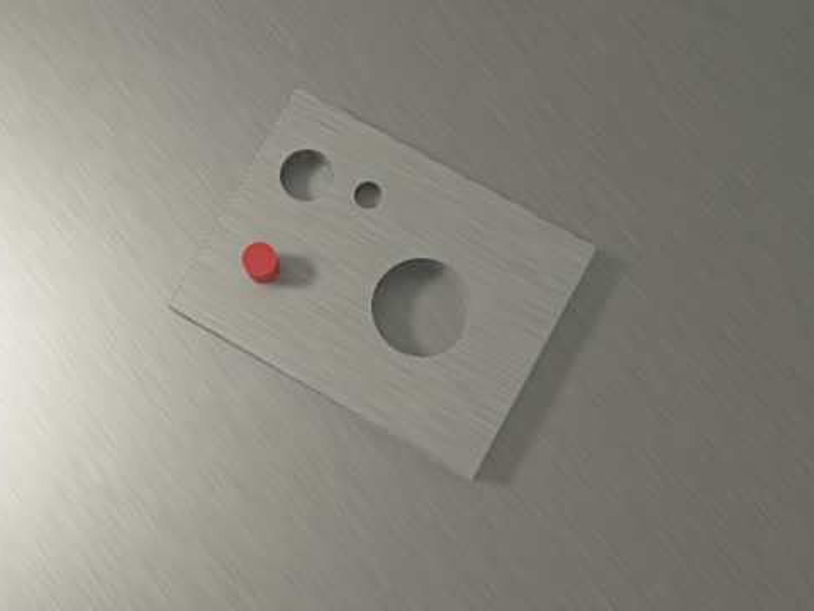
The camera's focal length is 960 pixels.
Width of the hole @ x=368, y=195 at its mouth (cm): 1.0 cm
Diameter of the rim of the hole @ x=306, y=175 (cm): 2.0 cm
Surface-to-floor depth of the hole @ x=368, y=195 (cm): 1.0 cm
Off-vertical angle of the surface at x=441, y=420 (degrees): 90°
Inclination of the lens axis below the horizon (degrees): 80°
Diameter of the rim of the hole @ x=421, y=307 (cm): 3.5 cm
